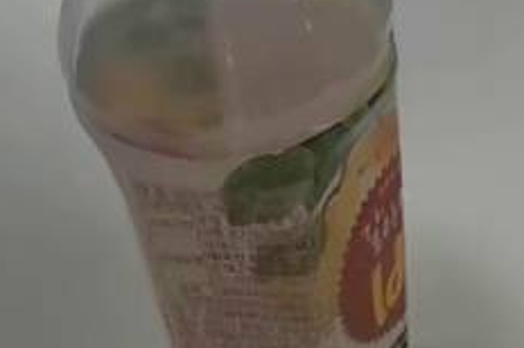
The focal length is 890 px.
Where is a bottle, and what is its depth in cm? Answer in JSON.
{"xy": [238, 66], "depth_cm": 15.4}
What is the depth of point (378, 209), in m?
0.190
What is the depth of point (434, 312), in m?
0.293
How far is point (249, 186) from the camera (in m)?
0.164
